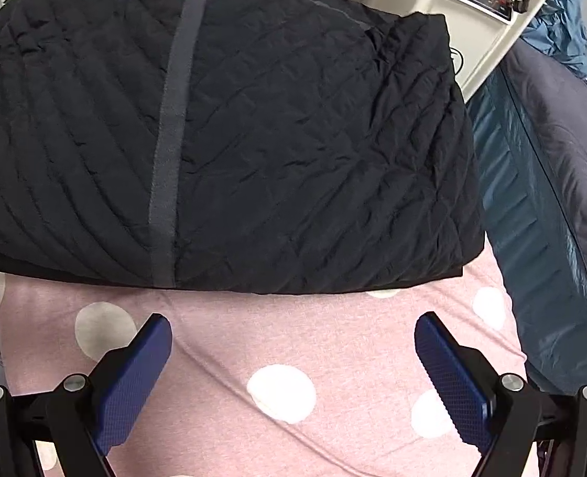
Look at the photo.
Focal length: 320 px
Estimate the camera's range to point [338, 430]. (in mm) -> 302mm
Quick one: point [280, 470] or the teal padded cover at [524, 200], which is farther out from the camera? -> The teal padded cover at [524, 200]
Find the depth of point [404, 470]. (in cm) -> 30cm
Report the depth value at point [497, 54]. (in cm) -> 67cm
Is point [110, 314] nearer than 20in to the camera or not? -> Yes
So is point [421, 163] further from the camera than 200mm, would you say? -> Yes
